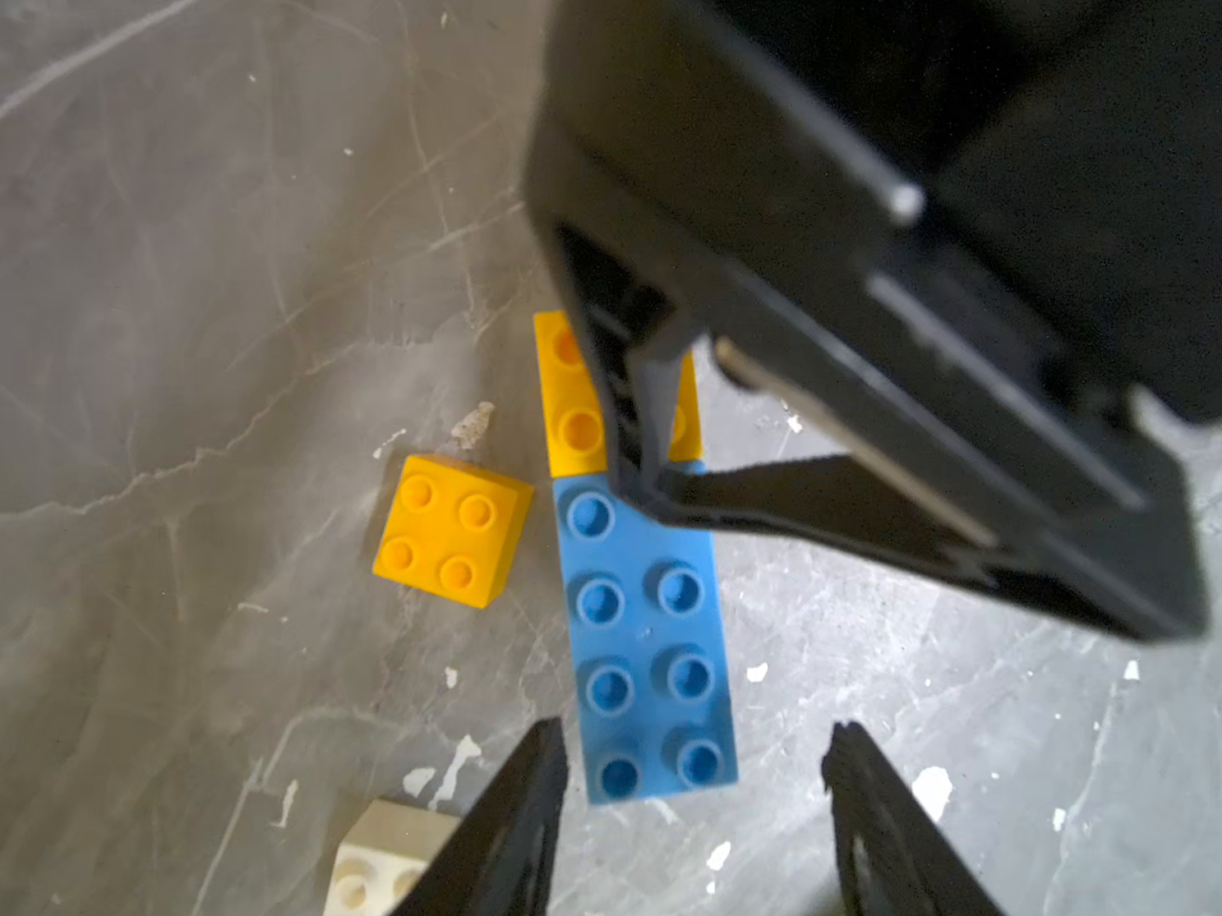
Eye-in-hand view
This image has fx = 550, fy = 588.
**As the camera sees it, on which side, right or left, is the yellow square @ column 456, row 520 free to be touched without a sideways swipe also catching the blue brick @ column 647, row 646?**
left

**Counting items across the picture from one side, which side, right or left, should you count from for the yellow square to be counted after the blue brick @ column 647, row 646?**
right

